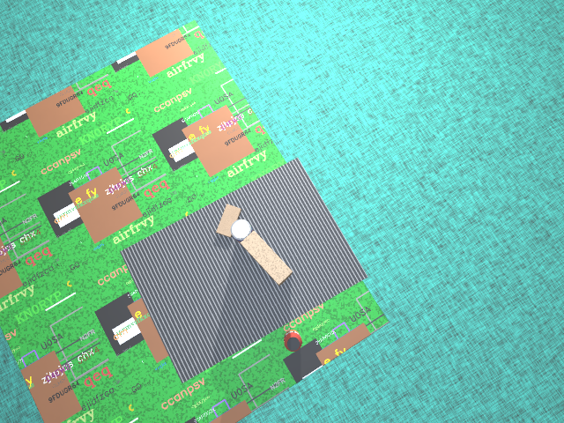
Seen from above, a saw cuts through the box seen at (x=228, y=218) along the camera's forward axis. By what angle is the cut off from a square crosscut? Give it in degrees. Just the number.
71
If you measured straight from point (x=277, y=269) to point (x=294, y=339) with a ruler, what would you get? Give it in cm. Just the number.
17.8
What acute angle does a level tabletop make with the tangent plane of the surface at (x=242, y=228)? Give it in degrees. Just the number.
0
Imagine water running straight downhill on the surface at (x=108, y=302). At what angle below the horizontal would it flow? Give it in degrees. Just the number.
0
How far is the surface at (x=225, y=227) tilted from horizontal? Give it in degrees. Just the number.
0
